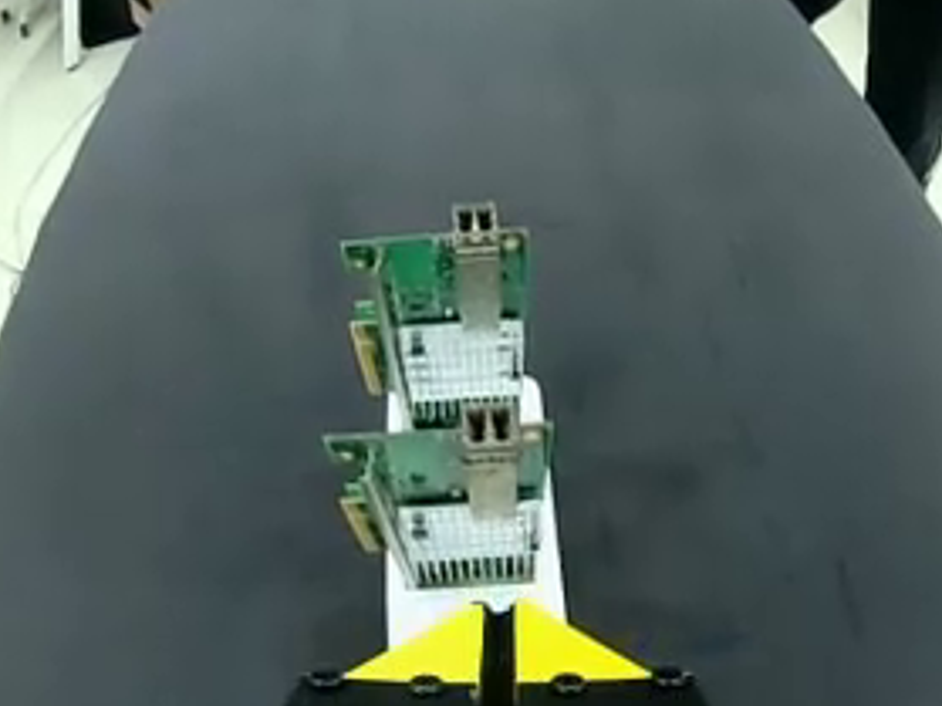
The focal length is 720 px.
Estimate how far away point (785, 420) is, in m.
0.363
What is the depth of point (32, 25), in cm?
226.0
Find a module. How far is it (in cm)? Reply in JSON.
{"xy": [440, 325], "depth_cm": 27.7}
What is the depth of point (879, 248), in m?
0.436
